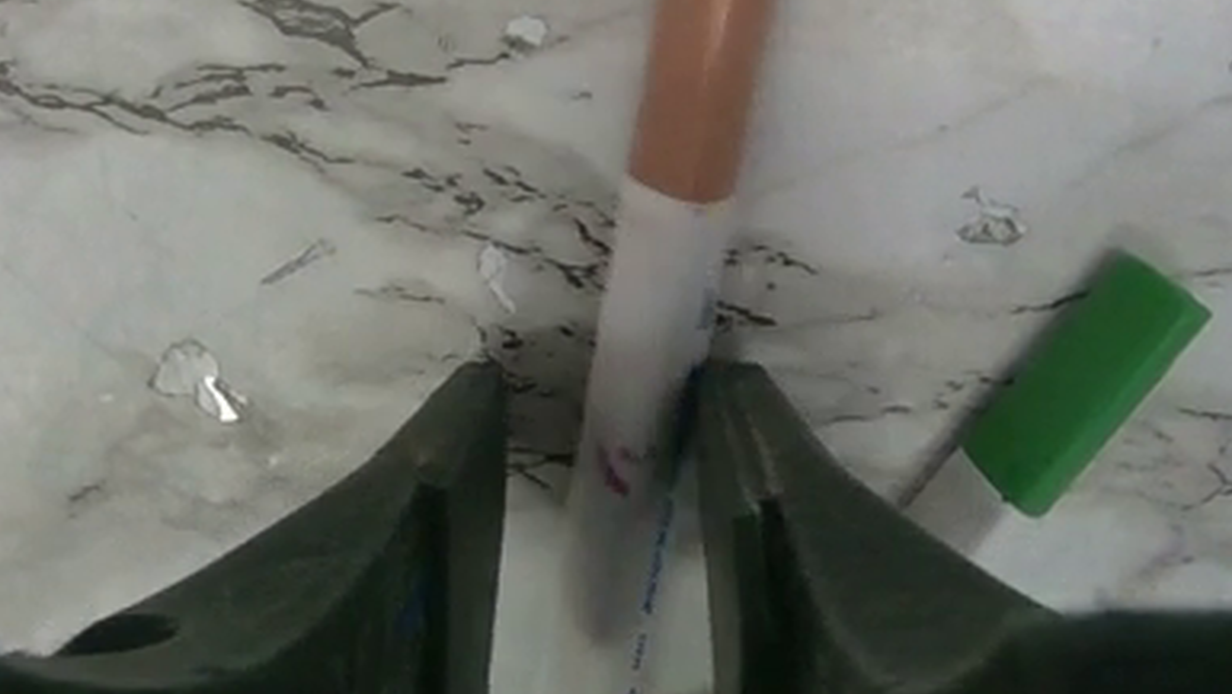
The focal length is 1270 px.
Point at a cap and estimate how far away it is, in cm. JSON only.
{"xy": [1099, 359], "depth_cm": 14.2}
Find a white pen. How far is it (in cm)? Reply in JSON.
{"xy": [673, 225], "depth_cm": 13.9}
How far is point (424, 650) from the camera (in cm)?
9.5
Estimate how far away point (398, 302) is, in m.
0.151
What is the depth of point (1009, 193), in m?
0.145
